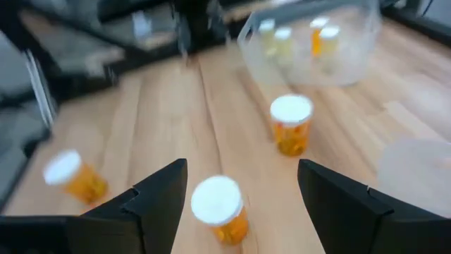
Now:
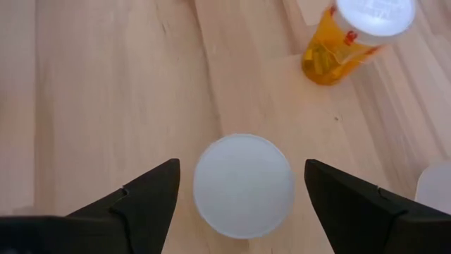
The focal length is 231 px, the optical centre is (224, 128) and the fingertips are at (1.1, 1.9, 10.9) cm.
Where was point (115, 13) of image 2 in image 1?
[171, 136]
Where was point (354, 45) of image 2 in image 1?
[284, 129]
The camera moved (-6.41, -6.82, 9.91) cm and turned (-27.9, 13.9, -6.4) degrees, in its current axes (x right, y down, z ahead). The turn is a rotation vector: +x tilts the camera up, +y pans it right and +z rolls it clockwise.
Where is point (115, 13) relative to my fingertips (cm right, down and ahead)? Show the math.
Same point in image 1: (171, 136)
Lens distortion: small, but the parallax is too slight for a reliable depth
Depth ~ 20.7 cm
Right of the camera ~ -9.9 cm
Down from the camera ~ -10.4 cm
From the fingertips = (right, down, depth) - fingertips = (-9.9, -10.4, 20.7) - (1.1, 1.9, 10.9) = (-11.0, -12.3, 9.8) cm
Between the fingers? no
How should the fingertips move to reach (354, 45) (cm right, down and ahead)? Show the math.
Same point in image 1: (284, 129)
Lens distortion: small
With the camera's turn undone = (284, 129) rotated by (27.9, -13.9, 6.4) degrees = (236, 13)
Shift in x = 236 - 354 = -118 px
Pixels from centre = 236 - 224 = 12 px
Depth = (focal length * move right - pixels from centre * move ahead) / shift = (231 * (-6.41) - 12 * 9.91) / (-118) = (-1480.71 - 118.92) / (-118) = -1599.63 / (-118) = 13.6 cm
Right of the camera = (x - centre x) * depth / focal length = (354 - 224) * 13.6 / 231 = 7.7 cm
Down from the camera = (y - centre y) * depth / focal length = (45 - 128) * 13.6 / 231 = -4.9 cm
From the fingertips = (right, down, depth) - fingertips = (7.7, -4.9, 13.6) - (1.1, 1.9, 10.9) = (6.6, -6.8, 2.7) cm
Between the fingers? no
